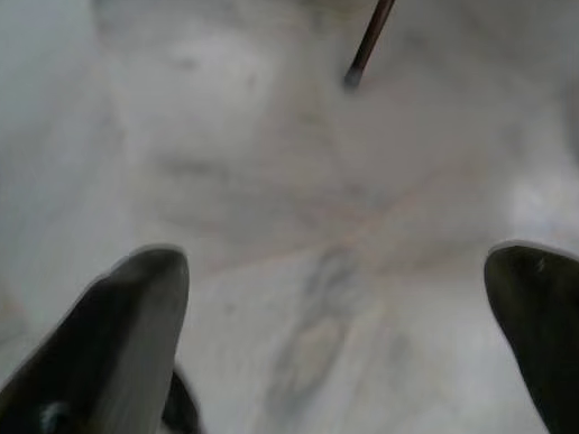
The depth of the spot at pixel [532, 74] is 0.889 meters.
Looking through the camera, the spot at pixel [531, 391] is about 0.088 meters away.
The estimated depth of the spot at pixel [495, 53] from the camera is 0.883 meters.
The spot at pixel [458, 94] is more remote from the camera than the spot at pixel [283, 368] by 0.198 meters.
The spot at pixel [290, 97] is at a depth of 0.799 meters.
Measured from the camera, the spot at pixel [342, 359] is 0.678 meters away.
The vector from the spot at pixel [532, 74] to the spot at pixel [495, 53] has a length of 0.083 meters.
